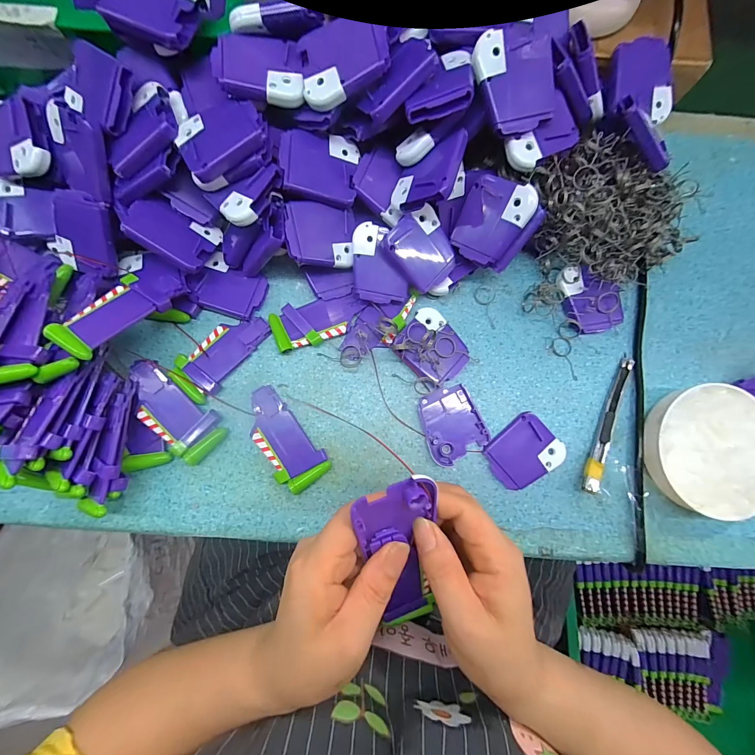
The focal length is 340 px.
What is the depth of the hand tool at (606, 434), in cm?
29.8
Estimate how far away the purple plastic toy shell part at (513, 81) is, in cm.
24.3
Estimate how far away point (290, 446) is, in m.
0.285
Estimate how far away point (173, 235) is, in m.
0.271
